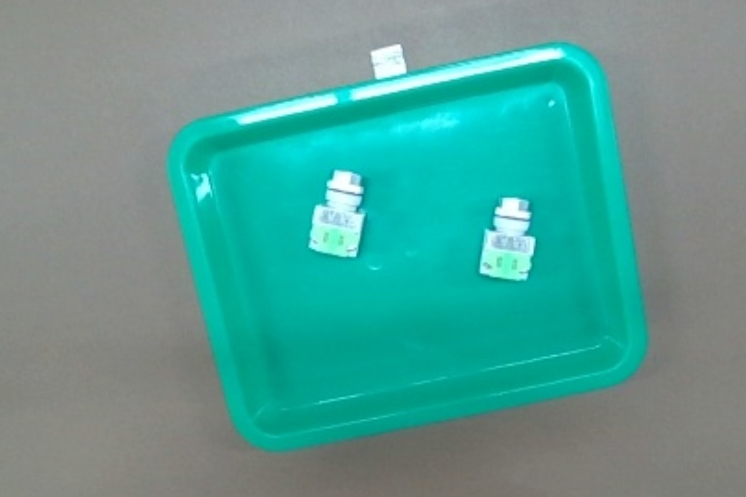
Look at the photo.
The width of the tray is 33.2cm.
